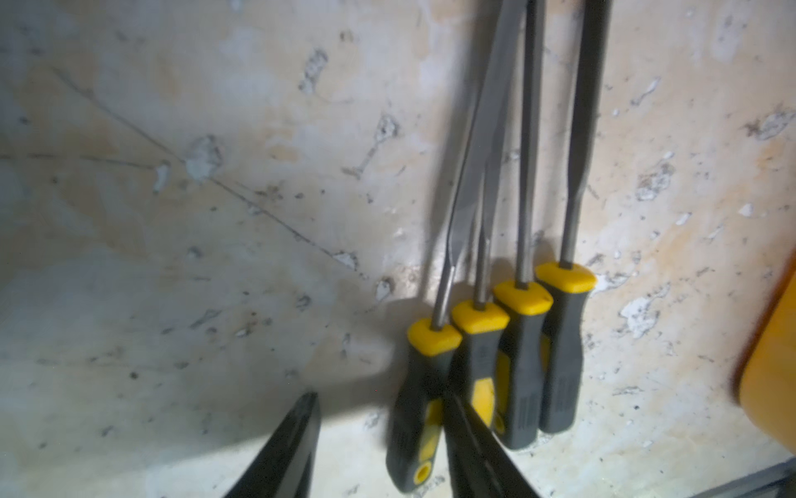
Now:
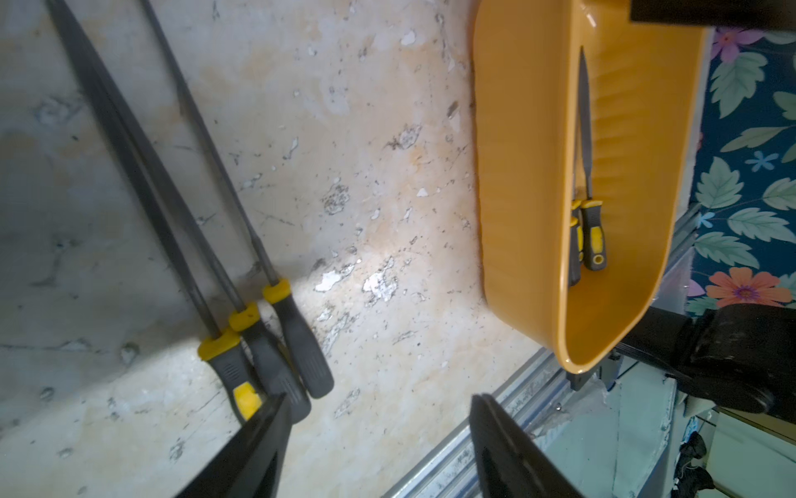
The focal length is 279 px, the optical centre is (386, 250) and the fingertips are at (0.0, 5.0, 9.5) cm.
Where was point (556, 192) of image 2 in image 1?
out of view
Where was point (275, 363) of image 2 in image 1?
[533, 371]
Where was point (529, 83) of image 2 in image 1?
out of view
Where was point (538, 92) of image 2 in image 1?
out of view
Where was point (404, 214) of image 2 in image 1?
[711, 232]
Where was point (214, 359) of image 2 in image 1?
[472, 335]
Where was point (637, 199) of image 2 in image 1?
out of view
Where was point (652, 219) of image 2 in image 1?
out of view
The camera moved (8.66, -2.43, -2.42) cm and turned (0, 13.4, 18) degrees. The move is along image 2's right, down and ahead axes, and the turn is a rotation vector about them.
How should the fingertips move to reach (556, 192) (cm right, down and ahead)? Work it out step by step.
Same point in image 1: out of view, so can't triangulate
Depth by eye ≈ 13.7 cm
Right of the camera ≈ 8.4 cm
Down from the camera ≈ -2.6 cm
From the fingertips = (right, down, depth) - fingertips = (8.4, -2.6, 13.7) - (0.0, 5.0, 9.5) = (8.4, -7.6, 4.2) cm
Between the fingers? no
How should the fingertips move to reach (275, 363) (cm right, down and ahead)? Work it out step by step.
Same point in image 1: (533, 371)
Lens distortion: small
Corrected for the turn = (533, 371) rotated by (0, -13.4, -18) degrees = (485, 322)
Parallax in x = 485 - 275 = 210 px
Pixels from centre = 485 - 386 = 99 px
Depth = (focal length * move right - pixels from centre * move ahead) / parallax = (279 * 8.66 - 99 * (-2.42)) / 210 = (2416.14 - (-239.58)) / 210 = 2655.72 / 210 = 12.6 cm
Right of the camera ≈ -5.1 cm
Down from the camera ≈ 4.8 cm
From the fingertips = (right, down, depth) - fingertips = (-5.1, 4.8, 12.6) - (0.0, 5.0, 9.5) = (-5.1, -0.2, 3.1) cm
Between the fingers? no
